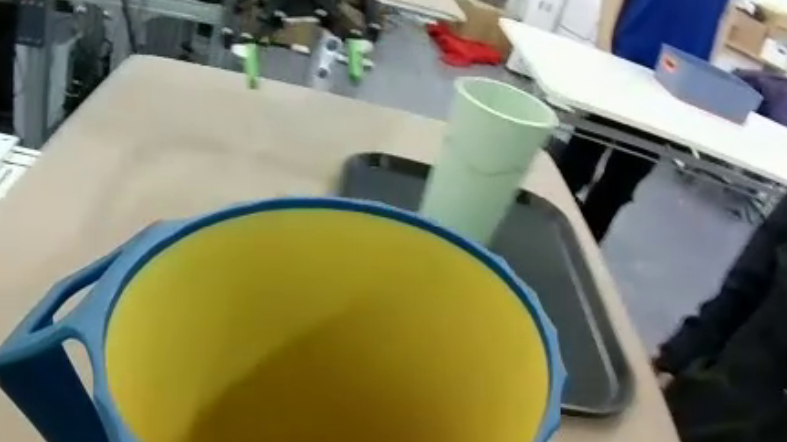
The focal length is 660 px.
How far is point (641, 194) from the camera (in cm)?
315.5
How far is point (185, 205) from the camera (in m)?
0.585
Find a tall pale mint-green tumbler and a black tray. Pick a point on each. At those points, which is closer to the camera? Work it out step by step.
Tall pale mint-green tumbler: pixel (497, 130), depth ≈ 49.8 cm
Black tray: pixel (534, 240), depth ≈ 67.3 cm
Depths: 49.8 < 67.3
Answer: tall pale mint-green tumbler
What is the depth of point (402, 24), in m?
4.255
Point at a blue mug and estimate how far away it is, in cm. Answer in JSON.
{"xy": [322, 404], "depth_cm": 15.0}
